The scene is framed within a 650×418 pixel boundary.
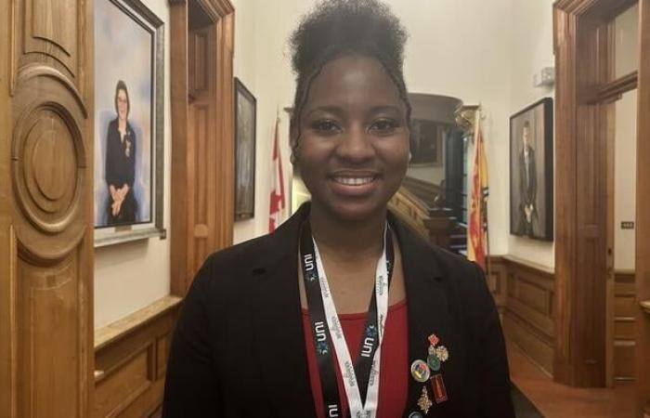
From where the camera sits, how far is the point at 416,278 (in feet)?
3.69

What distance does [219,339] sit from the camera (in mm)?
1046

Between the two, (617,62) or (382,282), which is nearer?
(382,282)

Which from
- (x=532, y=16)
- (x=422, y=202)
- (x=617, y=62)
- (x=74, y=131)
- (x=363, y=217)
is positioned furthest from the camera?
(x=422, y=202)

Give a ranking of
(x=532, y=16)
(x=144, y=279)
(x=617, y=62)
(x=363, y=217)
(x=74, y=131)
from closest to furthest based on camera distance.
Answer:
(x=363, y=217)
(x=74, y=131)
(x=144, y=279)
(x=617, y=62)
(x=532, y=16)

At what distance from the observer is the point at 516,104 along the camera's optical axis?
6.26 m

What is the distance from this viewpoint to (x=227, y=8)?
466 centimetres

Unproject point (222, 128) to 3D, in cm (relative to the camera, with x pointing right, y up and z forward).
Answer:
(-79, 62, 459)

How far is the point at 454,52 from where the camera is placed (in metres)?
6.61

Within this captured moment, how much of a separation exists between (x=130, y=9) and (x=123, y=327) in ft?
4.75

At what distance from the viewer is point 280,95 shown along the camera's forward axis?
6.42m

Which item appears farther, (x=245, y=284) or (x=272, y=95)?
(x=272, y=95)

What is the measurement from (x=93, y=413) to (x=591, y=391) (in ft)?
13.7

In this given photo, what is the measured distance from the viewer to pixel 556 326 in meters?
5.12

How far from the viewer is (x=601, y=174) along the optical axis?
16.3ft

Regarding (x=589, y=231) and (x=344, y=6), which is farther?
(x=589, y=231)

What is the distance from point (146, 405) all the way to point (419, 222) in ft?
18.9

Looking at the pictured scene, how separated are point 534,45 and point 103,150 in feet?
15.2

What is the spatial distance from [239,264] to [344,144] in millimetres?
299

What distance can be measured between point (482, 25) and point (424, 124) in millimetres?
3406

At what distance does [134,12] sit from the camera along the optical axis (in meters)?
2.81

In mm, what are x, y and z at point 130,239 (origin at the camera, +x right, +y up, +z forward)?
(-907, -141, 2791)

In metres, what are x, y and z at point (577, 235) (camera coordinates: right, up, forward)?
(2.10, -0.22, 4.98)
